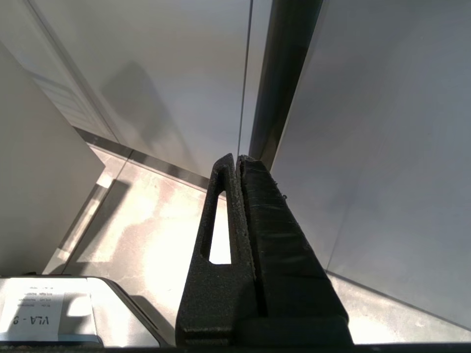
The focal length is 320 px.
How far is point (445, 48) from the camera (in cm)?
16.4
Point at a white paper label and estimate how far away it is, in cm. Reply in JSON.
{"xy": [32, 309], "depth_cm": 53.3}
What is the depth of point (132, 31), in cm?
39.3
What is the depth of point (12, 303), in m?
0.537
